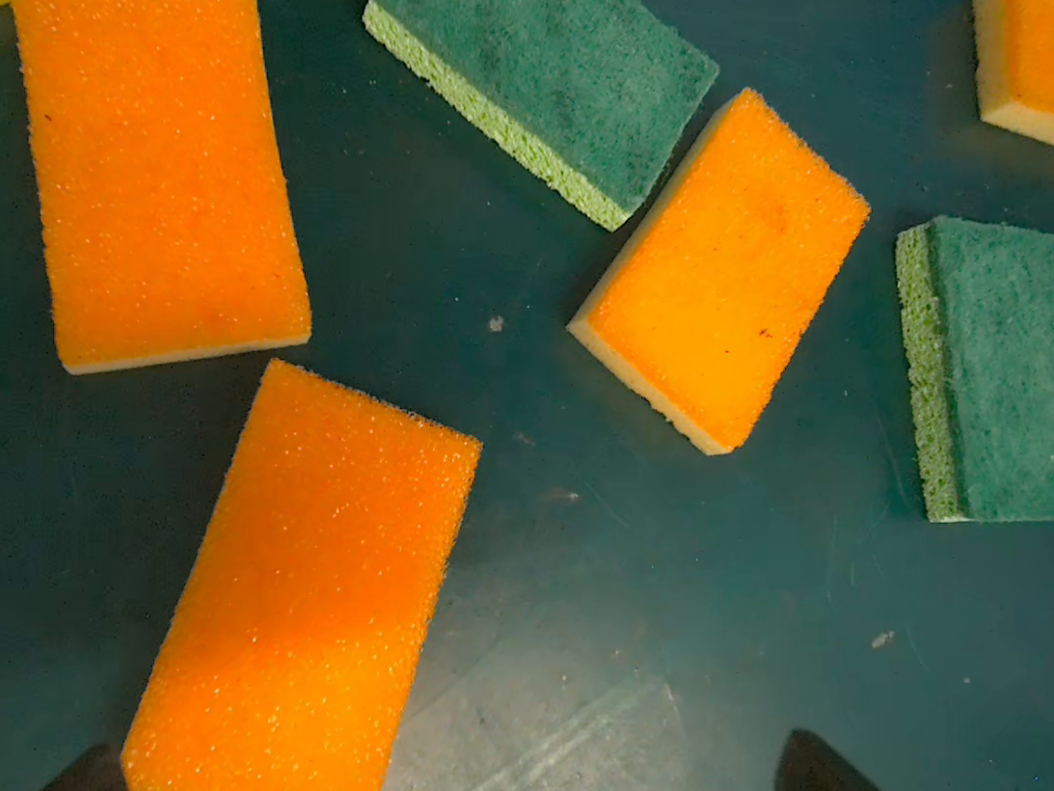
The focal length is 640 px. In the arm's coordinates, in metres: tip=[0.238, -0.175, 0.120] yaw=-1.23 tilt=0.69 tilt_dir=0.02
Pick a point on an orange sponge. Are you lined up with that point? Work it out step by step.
Orange sponge: pixel (306, 609)
Spot straight below the gripper: (354, 657)
Offset right in the image ≈ -0.014 m
Offset up in the image ≈ 0.014 m
Image right, in the arm's axes = (cos(yaw), sin(yaw)) = (cos(-1.23), sin(-1.23)) = (0.334, -0.942)
Image up, in the arm's axes = (-sin(yaw), cos(yaw)) = (0.942, 0.334)
Move = offset right · image right + offset up · image up = -0.014 · (0.334, -0.942) + 0.014 · (0.942, 0.334) = (0.009, 0.018) m
Target = tip + move = (0.238, -0.175) + (0.009, 0.018) = (0.247, -0.157) m
Distance to move = √(0.009² + 0.018²) = 0.02012 m
Lined up (within 0.02 m)? 0.02012 ≥ 0.02, so no
